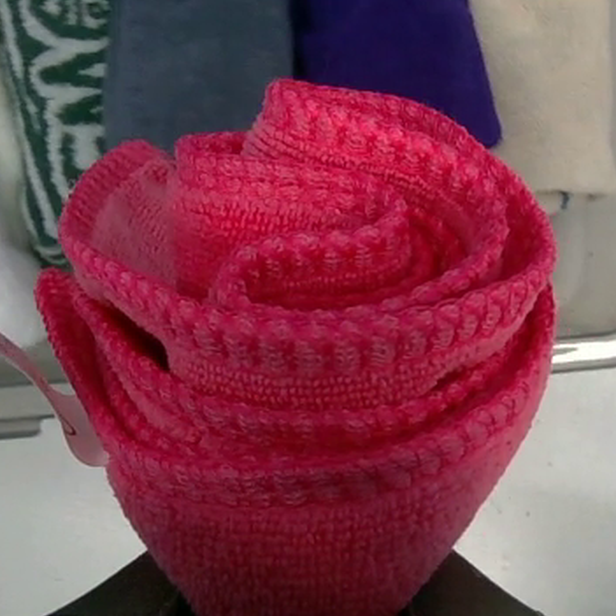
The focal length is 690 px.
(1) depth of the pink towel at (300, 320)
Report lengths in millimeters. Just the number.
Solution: 69
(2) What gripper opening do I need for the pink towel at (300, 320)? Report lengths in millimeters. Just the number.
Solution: 63
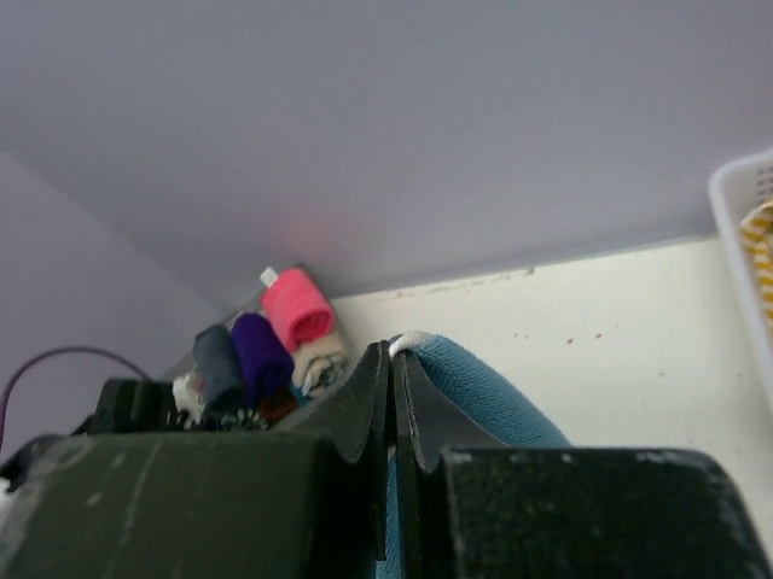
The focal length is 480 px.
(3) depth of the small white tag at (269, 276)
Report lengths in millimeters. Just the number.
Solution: 829
